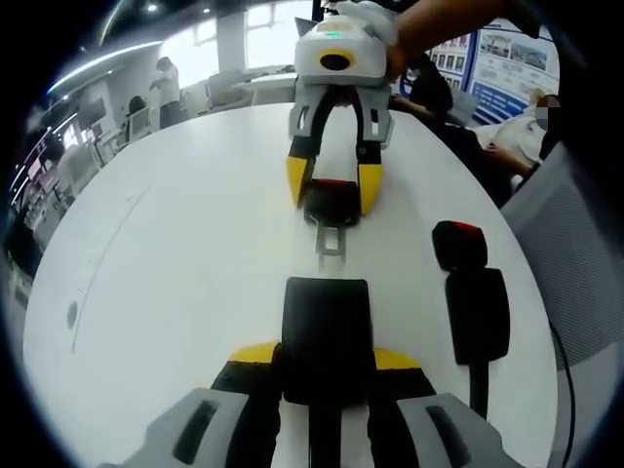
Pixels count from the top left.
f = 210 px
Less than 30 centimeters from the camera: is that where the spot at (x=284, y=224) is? yes
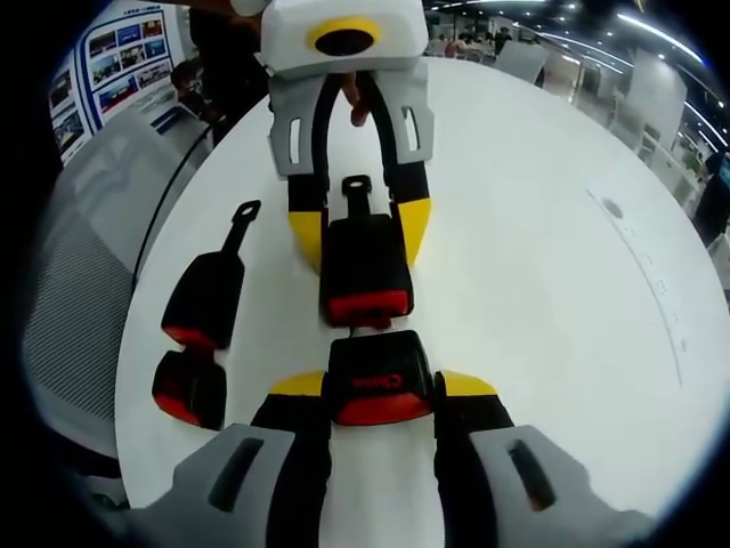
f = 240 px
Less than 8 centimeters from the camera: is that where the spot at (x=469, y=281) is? no
